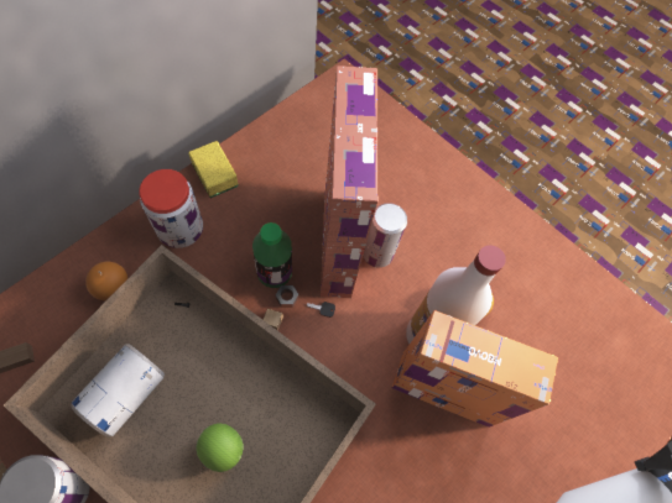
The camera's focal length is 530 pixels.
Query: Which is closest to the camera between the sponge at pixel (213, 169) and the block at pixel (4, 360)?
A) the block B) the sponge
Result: A
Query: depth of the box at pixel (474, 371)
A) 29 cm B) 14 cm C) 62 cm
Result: C
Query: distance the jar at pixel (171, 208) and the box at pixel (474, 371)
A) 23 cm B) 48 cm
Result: B
